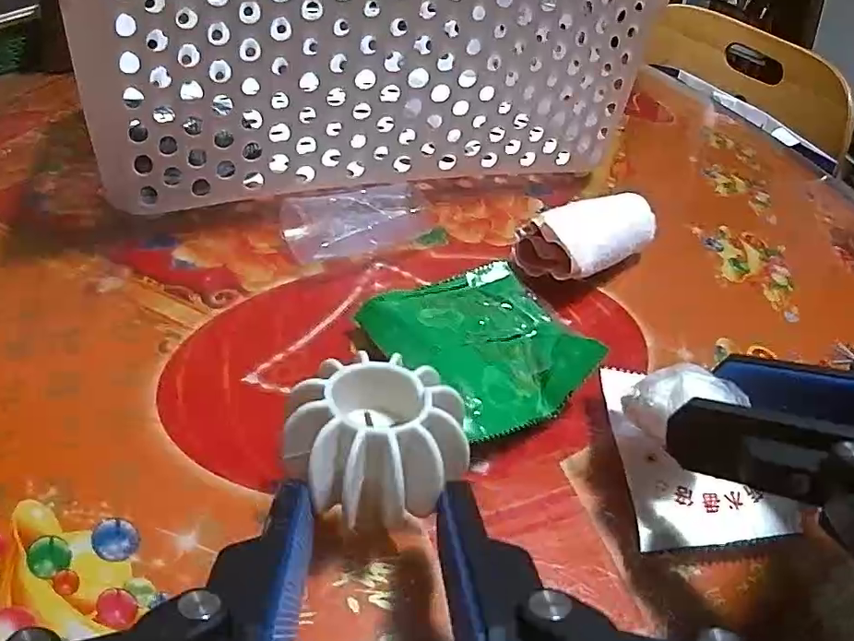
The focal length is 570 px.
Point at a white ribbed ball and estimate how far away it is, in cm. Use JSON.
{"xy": [376, 451], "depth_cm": 11.6}
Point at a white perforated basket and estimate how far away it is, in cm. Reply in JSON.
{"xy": [351, 73], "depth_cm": 20.9}
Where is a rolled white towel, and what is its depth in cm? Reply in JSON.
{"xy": [591, 236], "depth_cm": 21.0}
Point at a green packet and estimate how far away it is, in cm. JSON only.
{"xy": [480, 354], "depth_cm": 17.4}
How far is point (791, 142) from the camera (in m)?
0.595
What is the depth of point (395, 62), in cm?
21.4
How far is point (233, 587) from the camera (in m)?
0.088
